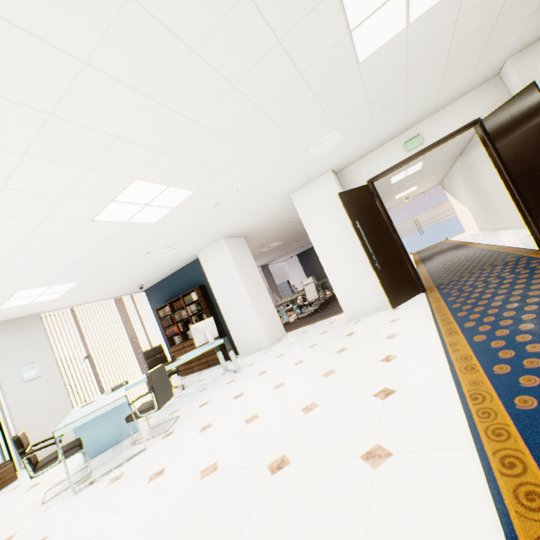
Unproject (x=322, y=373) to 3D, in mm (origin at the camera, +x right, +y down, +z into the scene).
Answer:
(674, 1322, 3453)

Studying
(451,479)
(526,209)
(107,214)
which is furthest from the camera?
(526,209)

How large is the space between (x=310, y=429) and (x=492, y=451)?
4.26 ft

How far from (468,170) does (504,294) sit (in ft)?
27.6

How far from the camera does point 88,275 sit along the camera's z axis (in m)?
5.39

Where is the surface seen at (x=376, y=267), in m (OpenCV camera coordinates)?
(2.04, -0.06, 5.15)

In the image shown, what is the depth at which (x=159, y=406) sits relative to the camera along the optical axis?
3.88m

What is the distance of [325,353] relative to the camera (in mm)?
4250

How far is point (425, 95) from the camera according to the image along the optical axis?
414 cm

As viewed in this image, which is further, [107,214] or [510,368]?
[107,214]

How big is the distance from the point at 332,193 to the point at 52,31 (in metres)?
4.75

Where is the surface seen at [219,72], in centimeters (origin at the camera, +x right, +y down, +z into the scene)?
(-41, -161, 220)

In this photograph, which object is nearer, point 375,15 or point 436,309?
point 375,15

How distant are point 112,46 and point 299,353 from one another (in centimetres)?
462

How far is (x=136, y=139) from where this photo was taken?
2.51m

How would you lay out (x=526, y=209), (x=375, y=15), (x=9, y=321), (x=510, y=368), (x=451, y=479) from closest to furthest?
(x=451, y=479), (x=510, y=368), (x=375, y=15), (x=526, y=209), (x=9, y=321)

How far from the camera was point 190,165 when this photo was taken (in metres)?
3.28

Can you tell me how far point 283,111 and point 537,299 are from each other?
3.39 meters

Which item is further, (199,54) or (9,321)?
(9,321)

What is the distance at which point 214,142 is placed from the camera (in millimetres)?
3039

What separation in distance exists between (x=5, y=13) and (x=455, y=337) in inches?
160

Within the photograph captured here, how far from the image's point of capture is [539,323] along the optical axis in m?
2.36

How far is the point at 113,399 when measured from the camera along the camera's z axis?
366cm
